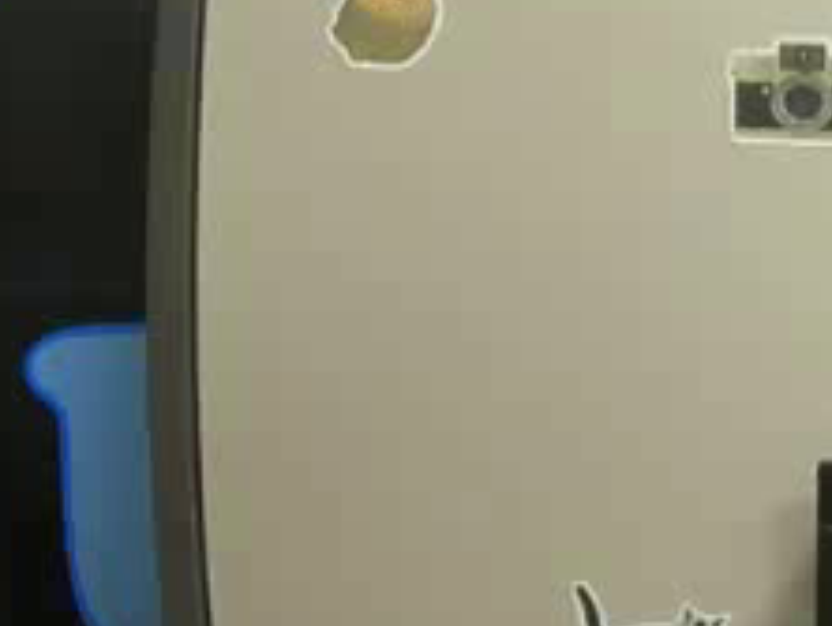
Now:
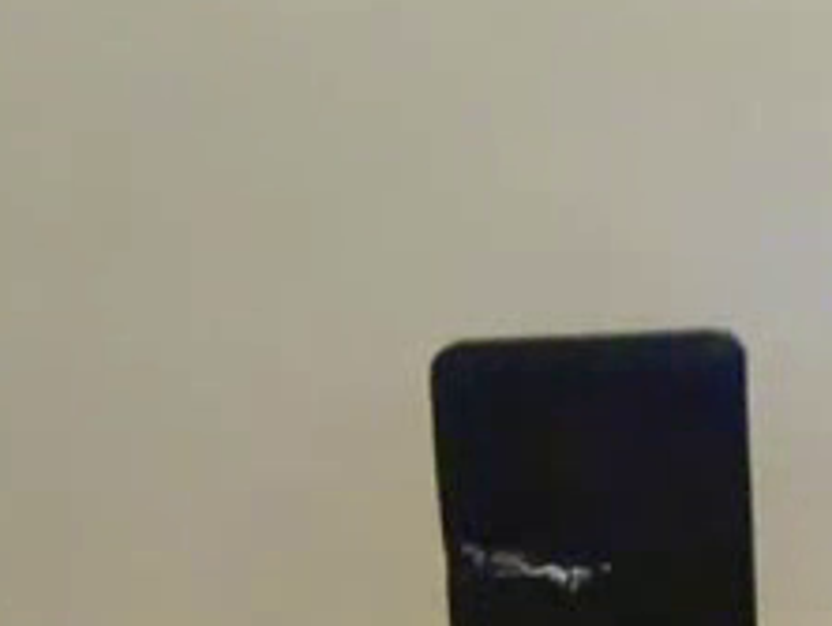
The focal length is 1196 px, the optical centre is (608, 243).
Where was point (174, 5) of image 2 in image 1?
[675, 313]
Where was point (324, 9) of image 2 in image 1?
[740, 321]
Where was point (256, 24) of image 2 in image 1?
[711, 325]
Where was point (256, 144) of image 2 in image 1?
[711, 374]
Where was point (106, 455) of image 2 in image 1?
[636, 496]
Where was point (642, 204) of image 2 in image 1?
out of view
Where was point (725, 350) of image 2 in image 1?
out of view
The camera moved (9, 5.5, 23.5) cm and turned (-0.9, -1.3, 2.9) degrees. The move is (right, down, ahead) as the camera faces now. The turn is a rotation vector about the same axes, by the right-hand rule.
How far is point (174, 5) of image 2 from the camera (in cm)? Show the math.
Same point in image 1: (675, 313)
Lens distortion: too large to triangulate
Depth by eye ≈ 15.0 cm
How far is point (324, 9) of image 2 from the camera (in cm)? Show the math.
Same point in image 1: (740, 321)
Lens distortion: too large to triangulate
Depth by eye ≈ 15.0 cm
